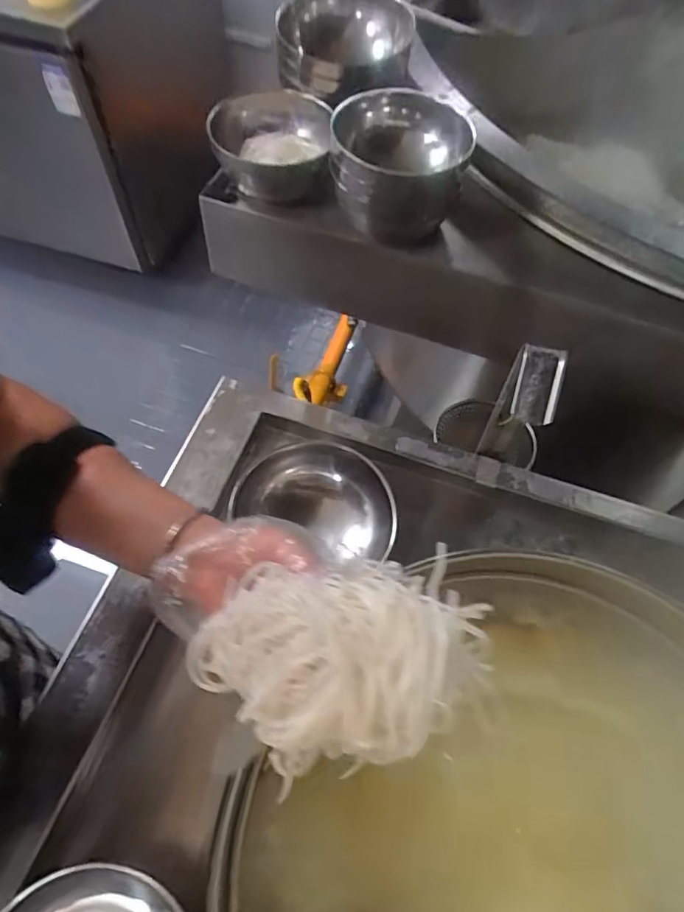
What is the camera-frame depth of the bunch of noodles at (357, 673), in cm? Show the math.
Opposite edges: (271, 766), (490, 606)
Real span across the view ≈ 13.5 cm
Apparent span = √((490 - 271)² + (766 - 606)²) = 271 px
Focal length ≈ 540 px
Distance = focal length × real span / apparent span = 540 × 13.5 / 271 = 26.9 cm
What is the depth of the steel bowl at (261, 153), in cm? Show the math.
Opposite edges: (206, 132), (329, 132)
Real span across the view ≈ 14.8 cm
Apparent span = 329 - 206 = 123 px
Distance = focal length × real span / apparent span = 540 × 14.8 / 123 = 65.0 cm
